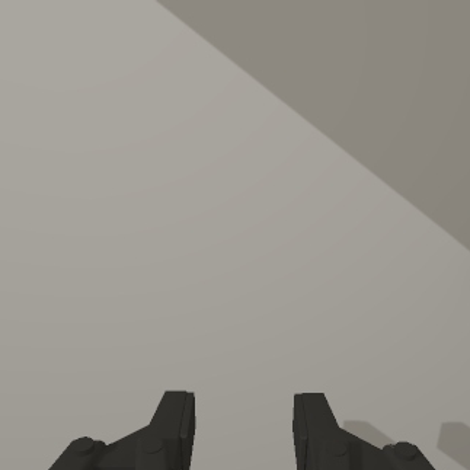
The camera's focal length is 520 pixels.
**Lateral shift needed to align the end effector with the point at (239, 195)?**
left 0.2cm

**Lateral shift needed to align the end effector with the point at (37, 154)?**
left 6.3cm

**How far should the fingers shift up or down, in the wrist frame, to be in line with the point at (239, 195)?**
up 4.5cm

**Along the line the hand is pointing, how far ahead of the fingertips does the point at (239, 195) lie?**
4.8cm

**What's the remaining forward stroke to the point at (37, 154)?**
4.7cm

